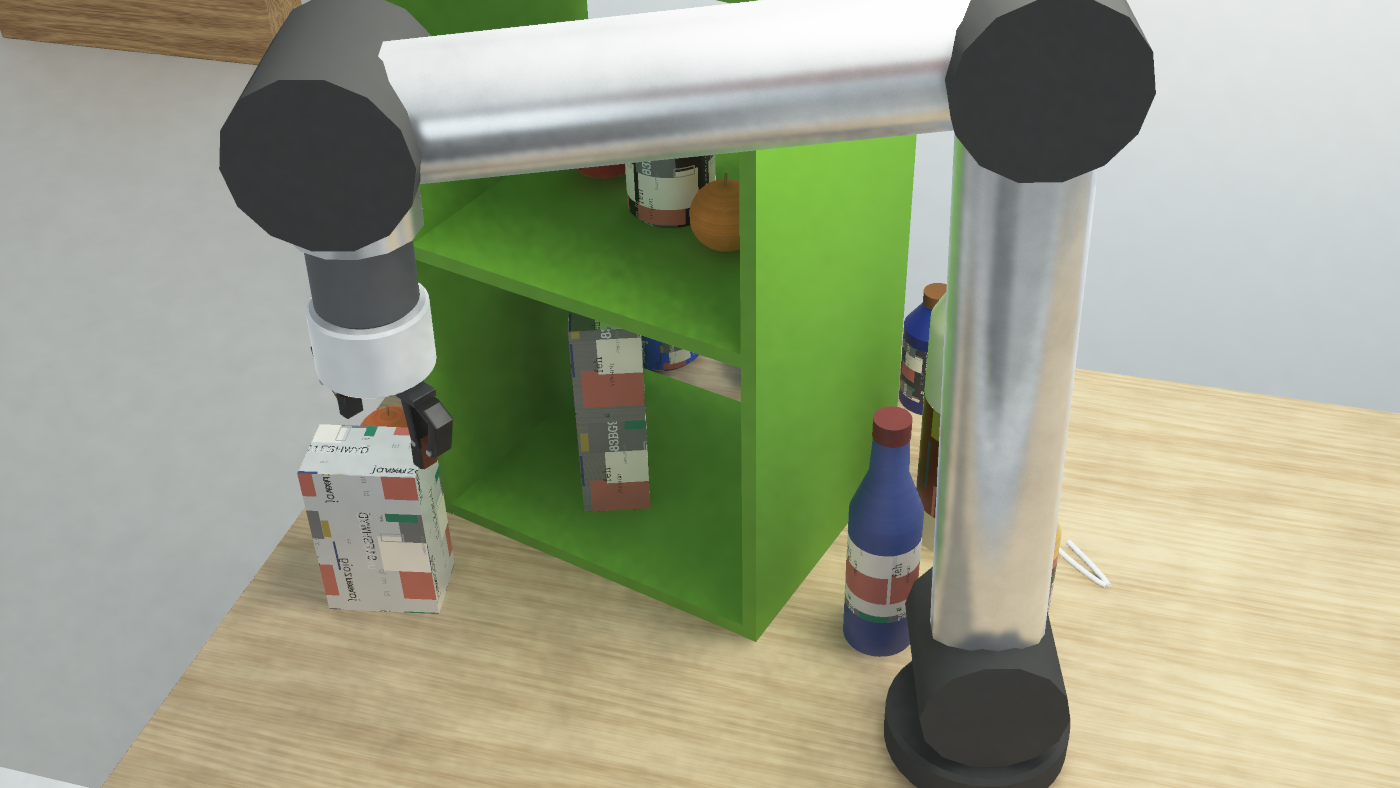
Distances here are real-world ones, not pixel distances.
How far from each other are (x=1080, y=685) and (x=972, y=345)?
43.3cm

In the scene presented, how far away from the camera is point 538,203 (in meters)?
1.300

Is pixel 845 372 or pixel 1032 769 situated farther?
pixel 845 372

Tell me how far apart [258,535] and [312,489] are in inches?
56.63

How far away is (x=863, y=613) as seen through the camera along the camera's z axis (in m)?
1.250

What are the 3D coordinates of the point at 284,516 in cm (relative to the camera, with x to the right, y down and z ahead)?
(-72.4, 21.4, 264.4)

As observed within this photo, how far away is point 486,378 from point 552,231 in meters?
0.204

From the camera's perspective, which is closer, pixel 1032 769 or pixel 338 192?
pixel 338 192

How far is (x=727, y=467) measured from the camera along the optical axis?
1.455 meters

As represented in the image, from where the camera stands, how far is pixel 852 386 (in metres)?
1.306

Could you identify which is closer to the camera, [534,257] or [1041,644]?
[1041,644]

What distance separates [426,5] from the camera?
1.178m

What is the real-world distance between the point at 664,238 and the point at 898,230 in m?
0.202

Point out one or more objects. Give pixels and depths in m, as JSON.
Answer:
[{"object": "bottle", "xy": [883, 541], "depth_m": 1.195}]

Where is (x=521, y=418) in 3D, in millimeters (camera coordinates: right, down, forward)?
(-175, 24, 1483)

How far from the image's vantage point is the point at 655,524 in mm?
1392

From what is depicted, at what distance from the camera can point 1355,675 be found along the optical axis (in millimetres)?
1245

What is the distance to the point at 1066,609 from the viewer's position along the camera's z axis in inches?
51.68
